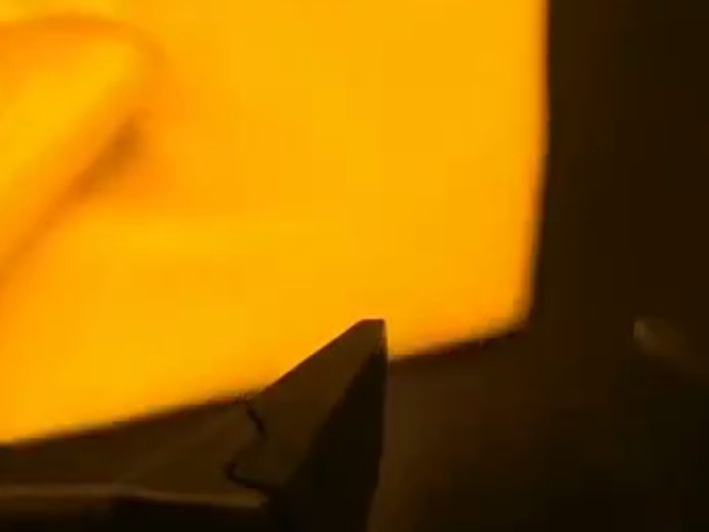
Compared with the jaws, is the yellow towel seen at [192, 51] on the left or the right?
=> Left, no doubt.
Along the gripper's axis, how far is the yellow towel ahead of the jaws? Give it in metres.
=> I'd say 0.131 m.
To aim at the yellow towel, must I shift up or down in what my camera sees?
=> Up, as the camera sees it.
